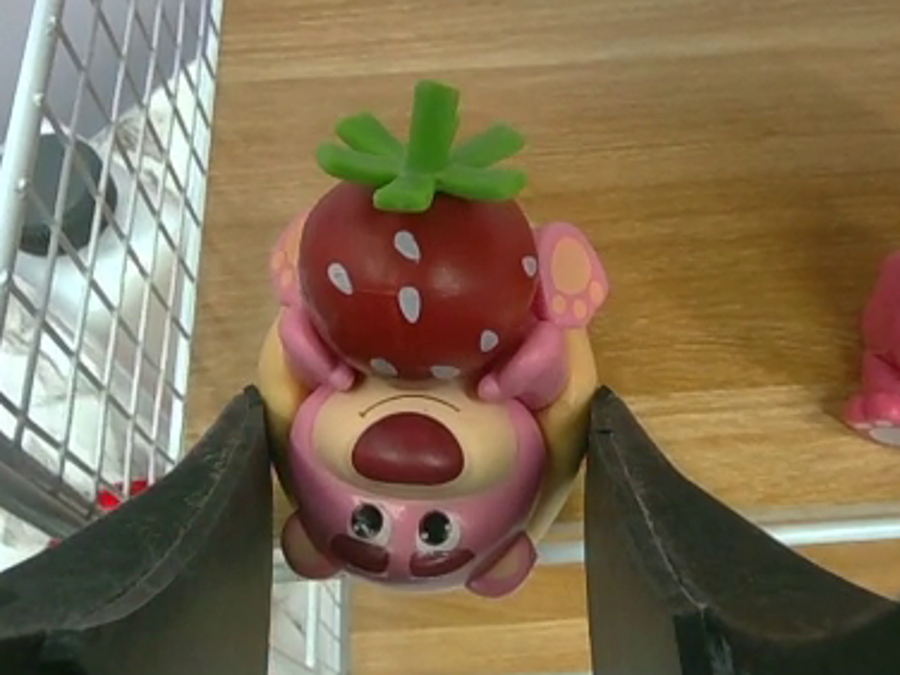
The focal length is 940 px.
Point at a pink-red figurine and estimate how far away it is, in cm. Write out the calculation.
Position in the image: (427, 362)
Endpoints: (406, 585), (457, 104)
Size in the image = sqrt((457 - 406)^2 + (585 - 104)^2) = 484 px
Real size: about 6.5 cm
Distance from the camera = focal length * real size / size in the image = 940 * 6.5 / 484 = 12.6 cm
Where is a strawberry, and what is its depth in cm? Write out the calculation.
Position in the image: (415, 254)
Endpoints: (417, 87), (417, 379)
Size in the image = 379 - 87 = 292 px
Real size: about 3.6 cm
Distance from the camera = focal length * real size / size in the image = 940 * 3.6 / 292 = 11.6 cm
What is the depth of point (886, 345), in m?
0.154
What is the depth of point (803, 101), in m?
0.194
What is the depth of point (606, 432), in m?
0.123
